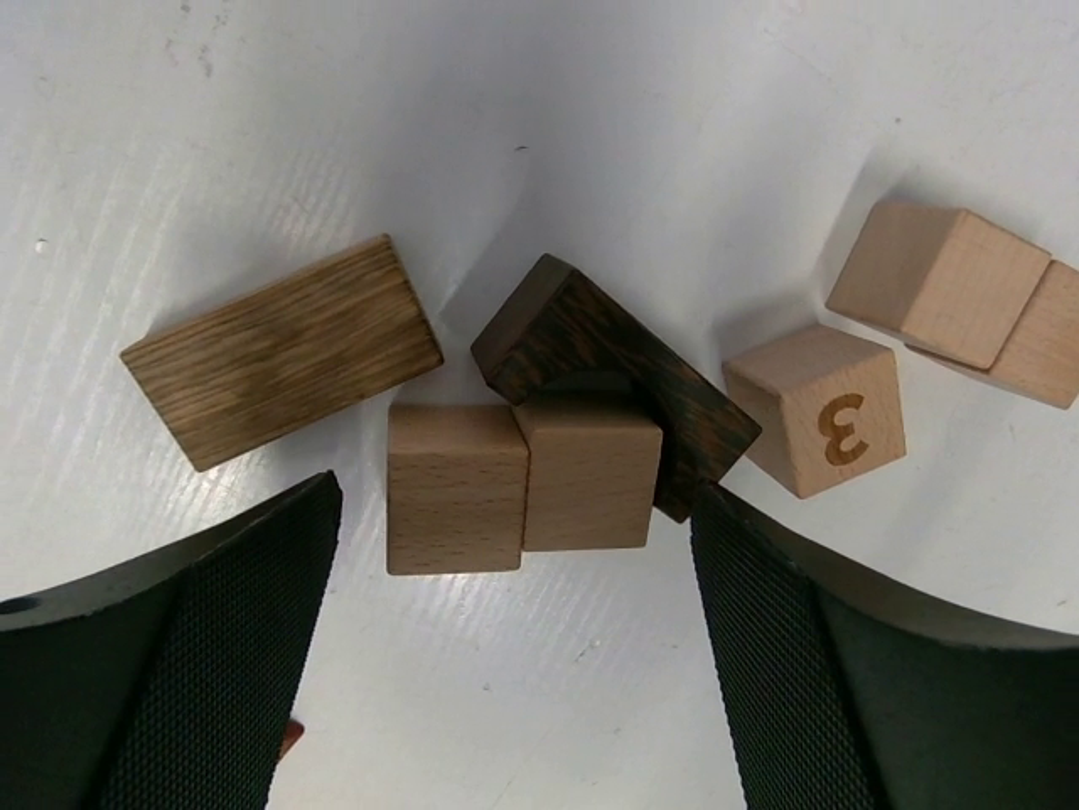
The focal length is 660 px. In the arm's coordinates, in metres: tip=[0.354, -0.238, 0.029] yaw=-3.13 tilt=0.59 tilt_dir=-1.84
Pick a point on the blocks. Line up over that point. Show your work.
Blocks: at (590, 476)
Where the gripper would land: (510, 487)
Offset right in the image ≈ 0.017 m
Offset up in the image ≈ 0.005 m
Image right, in the arm's axes = (cos(yaw), sin(yaw)) = (cos(-3.13), sin(-3.13)) = (-1.000, -0.012)
Image up, in the arm's axes = (-sin(yaw), cos(yaw)) = (0.012, -1.000)
Move = offset right × image right + offset up × image up = 0.017 × (-1.000, -0.012) + 0.005 × (0.012, -1.000) = (-0.017, -0.005) m
New position = tip + move = (0.354, -0.238) + (-0.017, -0.005) = (0.337, -0.243) m
Distance to move = √((-0.017)² + (-0.005)²) = 0.018 m
Already lined up (within 0.02 m)? 0.018 < 0.02, so yes
